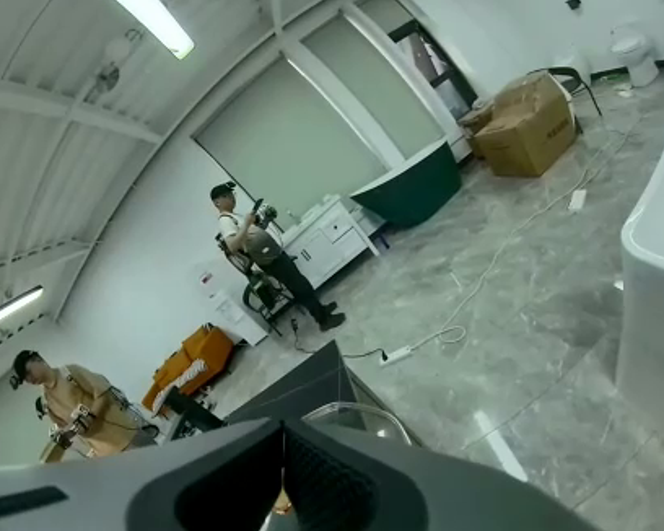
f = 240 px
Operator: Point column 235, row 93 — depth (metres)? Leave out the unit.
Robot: 2.68
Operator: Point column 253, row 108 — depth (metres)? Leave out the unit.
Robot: 2.81
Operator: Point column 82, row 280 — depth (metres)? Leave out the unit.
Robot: 2.74
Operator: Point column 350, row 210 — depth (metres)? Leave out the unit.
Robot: 3.23
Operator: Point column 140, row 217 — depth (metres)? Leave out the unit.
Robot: 2.79
